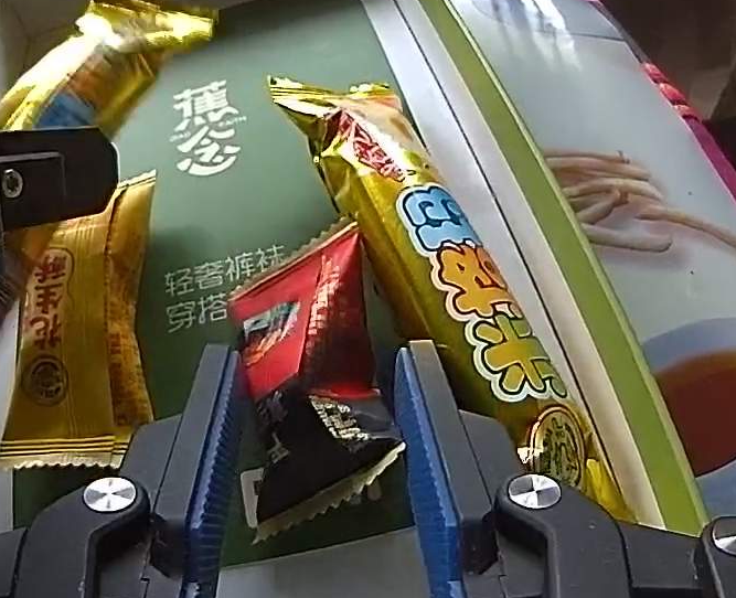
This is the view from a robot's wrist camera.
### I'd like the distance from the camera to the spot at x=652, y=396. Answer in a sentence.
The camera is separated from the spot at x=652, y=396 by 10.4 cm.

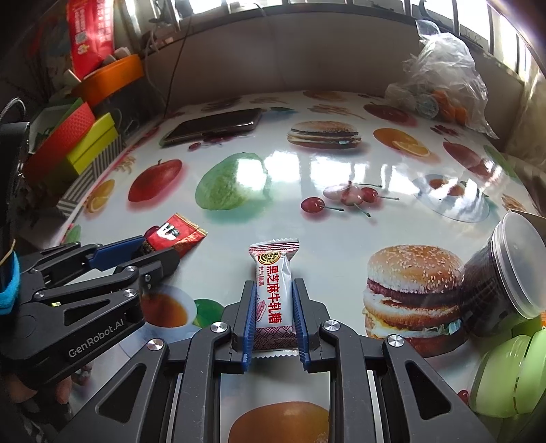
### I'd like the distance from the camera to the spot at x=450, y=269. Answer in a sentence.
The camera is separated from the spot at x=450, y=269 by 11.4 cm.

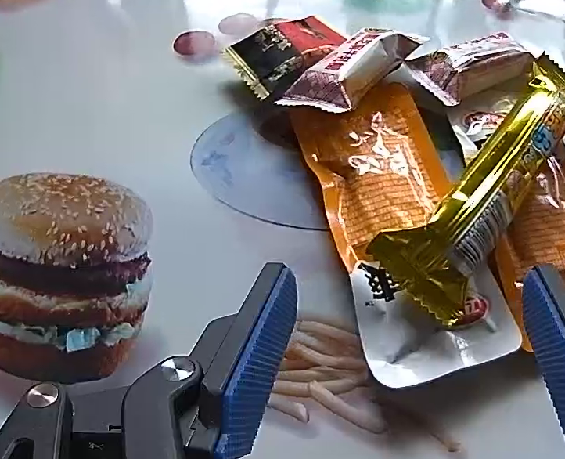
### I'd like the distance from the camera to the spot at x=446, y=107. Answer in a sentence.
The camera is separated from the spot at x=446, y=107 by 19.8 cm.

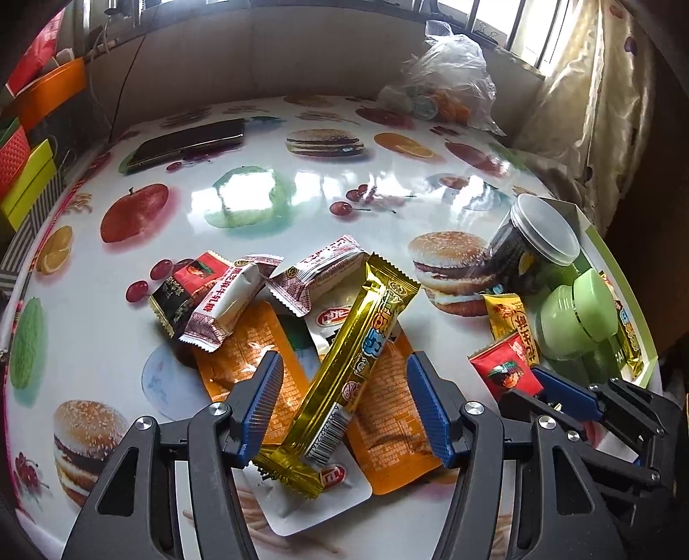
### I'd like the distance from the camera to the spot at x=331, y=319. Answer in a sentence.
The camera is separated from the spot at x=331, y=319 by 15.4 cm.

